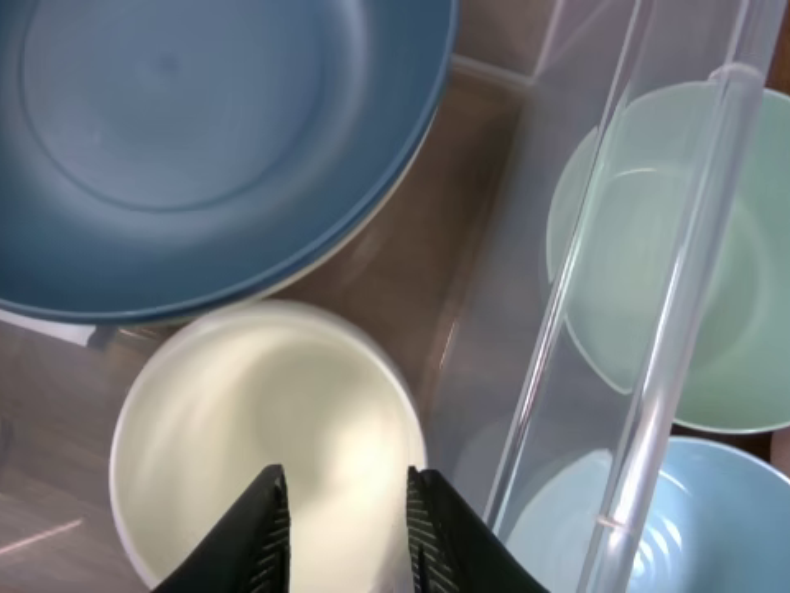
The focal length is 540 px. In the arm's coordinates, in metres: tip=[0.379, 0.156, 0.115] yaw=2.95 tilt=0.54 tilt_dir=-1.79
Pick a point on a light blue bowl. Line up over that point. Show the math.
Light blue bowl: at (741, 537)
Going straight down, the gripper lands at: (357, 420)
Offset right in the image ~ 0.145 m
Offset up in the image ~ -0.043 m
Image right, in the arm's axes = (cos(yaw), sin(yaw)) = (cos(2.95), sin(2.95)) = (-0.982, 0.190)
Image up, in the arm's axes = (-sin(yaw), cos(yaw)) = (-0.190, -0.982)
Move = offset right * image right + offset up * image up = 0.145 * (-0.982, 0.190) + (-0.043) * (-0.190, -0.982) = (-0.134, 0.070) m
New position = tip + move = (0.379, 0.156) + (-0.134, 0.070) = (0.245, 0.226) m
Distance to move = sqrt((-0.134)**2 + 0.070**2) = 0.151 m
Lined up before moving (within 0.02 m)? 0.151 >= 0.02, so no
